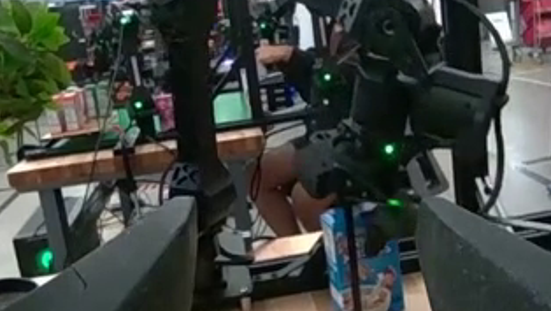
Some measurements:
(1) Please compute the straight-line distance between pixel (53,266) and pixel (57,136). (Unit: meters)
Solution: 0.45 m
(2) How far is pixel (67,231) away from pixel (246,245), in meters?
Solution: 1.19 m
(3) does the camera sit more than 1 m from pixel (53,266)
Reply YES or NO.
Solution: YES
(4) Guess how far pixel (57,136) is from the lens. (Unit: meters)
Solution: 1.91 m
(5) Camera distance of pixel (67,231), in meters?
Solution: 1.83 m
(6) Is pixel (25,232) nearer to the camera than pixel (246,245), or the other way round?
Solution: Pixel (246,245)
